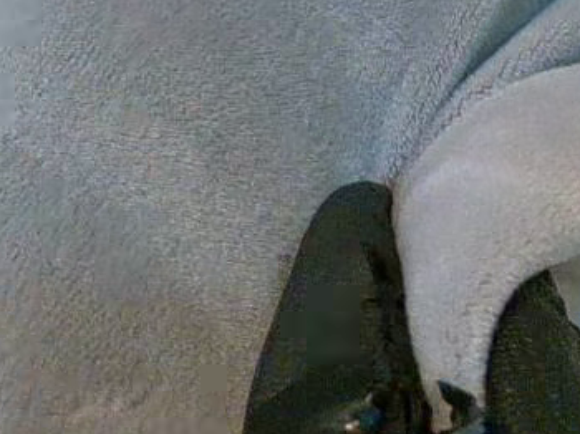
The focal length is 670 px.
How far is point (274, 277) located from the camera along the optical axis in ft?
0.292

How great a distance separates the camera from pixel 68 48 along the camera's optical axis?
0.092m

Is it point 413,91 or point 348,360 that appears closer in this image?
point 348,360

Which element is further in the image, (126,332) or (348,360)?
(126,332)

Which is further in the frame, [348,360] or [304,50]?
[304,50]

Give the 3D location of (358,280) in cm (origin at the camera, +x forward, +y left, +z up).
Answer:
(6.9, -0.7, -0.6)

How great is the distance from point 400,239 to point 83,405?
0.040 m

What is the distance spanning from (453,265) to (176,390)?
36 millimetres

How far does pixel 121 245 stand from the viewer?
86 mm

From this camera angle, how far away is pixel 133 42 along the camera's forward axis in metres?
0.093

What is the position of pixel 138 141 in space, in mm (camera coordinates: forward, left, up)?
(91, 20, 10)

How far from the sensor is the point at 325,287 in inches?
2.77

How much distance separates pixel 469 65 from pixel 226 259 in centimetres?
4.5

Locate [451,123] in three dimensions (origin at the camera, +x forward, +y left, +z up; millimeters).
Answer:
(91, -22, 13)

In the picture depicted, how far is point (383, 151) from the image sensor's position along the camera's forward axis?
96mm

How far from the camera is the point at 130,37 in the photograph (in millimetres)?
93

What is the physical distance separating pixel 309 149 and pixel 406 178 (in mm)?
15

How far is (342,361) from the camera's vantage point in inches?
2.47

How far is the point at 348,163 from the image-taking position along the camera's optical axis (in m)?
0.096

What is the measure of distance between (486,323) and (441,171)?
0.085 feet
